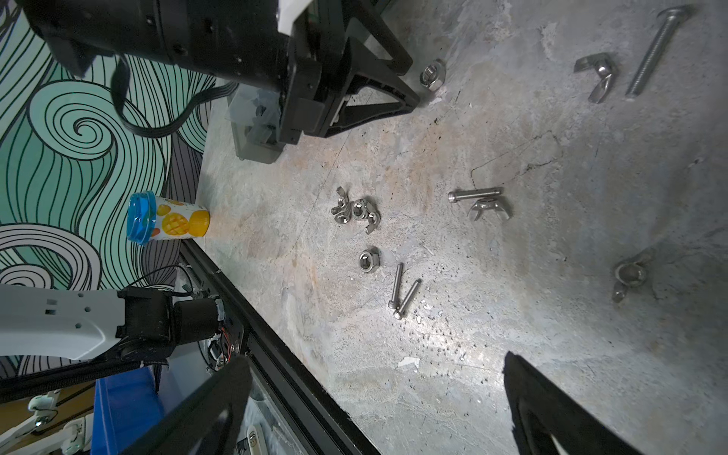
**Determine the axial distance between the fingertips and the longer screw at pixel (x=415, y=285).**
Estimated 10.5 cm.

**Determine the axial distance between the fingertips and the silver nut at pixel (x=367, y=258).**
Estimated 14.4 cm.

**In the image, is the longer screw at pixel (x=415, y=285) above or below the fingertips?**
The longer screw at pixel (x=415, y=285) appears above the fingertips in the image.

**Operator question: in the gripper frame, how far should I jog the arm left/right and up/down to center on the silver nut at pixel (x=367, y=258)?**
To center the silver nut at pixel (x=367, y=258) on the tool axis, the gripper moves 0.3 cm to the left and 4.8 cm down.

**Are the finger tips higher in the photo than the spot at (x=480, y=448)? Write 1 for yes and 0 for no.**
1.

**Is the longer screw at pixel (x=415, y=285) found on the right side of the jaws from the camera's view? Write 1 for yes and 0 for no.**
1

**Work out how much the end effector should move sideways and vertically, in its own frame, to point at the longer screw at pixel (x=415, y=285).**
Go 3.6 cm to the right and 4.7 cm down.

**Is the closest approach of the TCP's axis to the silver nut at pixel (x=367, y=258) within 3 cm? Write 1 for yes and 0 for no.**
0

